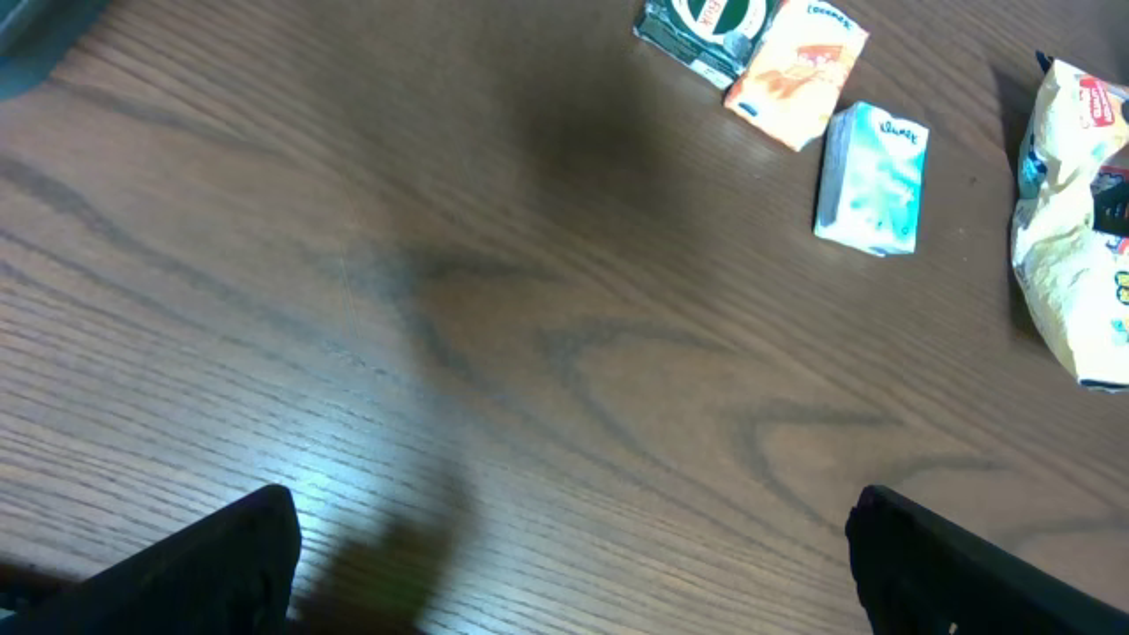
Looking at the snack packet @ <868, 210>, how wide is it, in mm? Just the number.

54

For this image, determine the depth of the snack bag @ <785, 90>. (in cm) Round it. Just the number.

30

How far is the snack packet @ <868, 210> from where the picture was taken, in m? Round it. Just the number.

0.31

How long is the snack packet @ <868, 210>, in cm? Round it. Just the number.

8

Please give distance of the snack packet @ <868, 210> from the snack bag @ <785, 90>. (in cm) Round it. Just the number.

8

